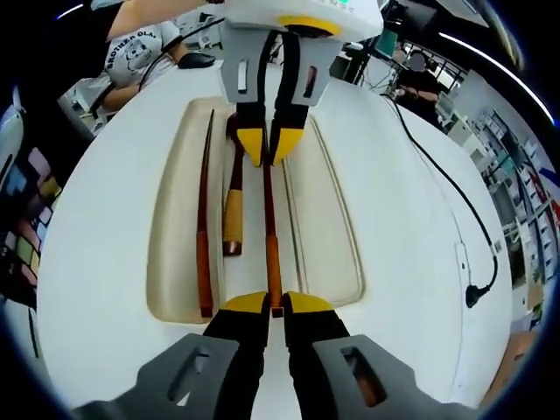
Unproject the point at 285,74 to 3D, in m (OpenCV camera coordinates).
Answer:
(0.006, -0.106, 0.116)

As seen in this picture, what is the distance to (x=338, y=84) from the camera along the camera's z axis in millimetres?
357

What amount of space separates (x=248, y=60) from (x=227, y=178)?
0.337 ft

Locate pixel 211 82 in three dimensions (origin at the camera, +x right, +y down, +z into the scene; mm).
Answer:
(-122, -232, 262)

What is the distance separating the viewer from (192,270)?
11.7cm

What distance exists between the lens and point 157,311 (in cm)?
9.5

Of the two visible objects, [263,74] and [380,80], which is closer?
[263,74]

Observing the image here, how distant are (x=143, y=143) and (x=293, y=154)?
0.593 feet

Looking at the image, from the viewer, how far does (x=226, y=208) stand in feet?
0.47

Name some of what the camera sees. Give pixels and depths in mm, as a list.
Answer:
- yellow-banded utensil [233,206]: 144 mm
- white table [420,262]: 152 mm
- thin brown chopstick [270,236]: 138 mm
- cream case [328,227]: 154 mm

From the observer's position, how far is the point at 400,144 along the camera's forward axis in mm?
264

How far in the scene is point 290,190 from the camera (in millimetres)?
167

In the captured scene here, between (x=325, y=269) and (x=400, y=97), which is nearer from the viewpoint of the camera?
(x=325, y=269)

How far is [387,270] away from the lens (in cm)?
14.3

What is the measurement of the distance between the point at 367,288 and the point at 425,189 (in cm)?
20.1

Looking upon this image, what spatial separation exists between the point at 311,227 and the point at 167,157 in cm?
15.6

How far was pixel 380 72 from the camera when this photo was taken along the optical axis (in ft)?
3.84
